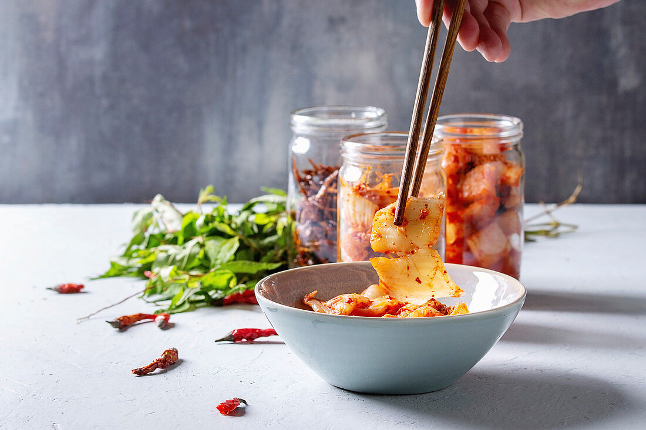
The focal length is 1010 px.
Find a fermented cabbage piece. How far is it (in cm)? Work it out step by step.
Pixel: (415, 277)
Edges: (372, 266), (462, 290)
Span in pixels = √((462 - 372)² + (290 - 266)²) = 93 px
Physical span ≈ 6.0 cm
Depth = focal length × physical span / span in pixels = 1010 × 6.0 / 93 = 65.2 cm
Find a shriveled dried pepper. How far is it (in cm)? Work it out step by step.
Pixel: (246, 334)
Edges: (215, 339), (275, 331)
Span in pixels = √((275 - 215)² + (339 - 331)²) = 61 px
Physical span ≈ 4.2 cm
Depth = focal length × physical span / span in pixels = 1010 × 4.2 / 61 = 69.5 cm
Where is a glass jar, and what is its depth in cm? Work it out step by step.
Pixel: (484, 190)
Edges: (477, 114), (491, 268)
Span in pixels = √((491 - 477)² + (268 - 114)²) = 155 px
Physical span ≈ 12.0 cm
Depth = focal length × physical span / span in pixels = 1010 × 12.0 / 155 = 78.2 cm
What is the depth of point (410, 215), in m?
0.64
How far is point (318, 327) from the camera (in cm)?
58.2
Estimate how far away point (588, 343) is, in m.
0.70
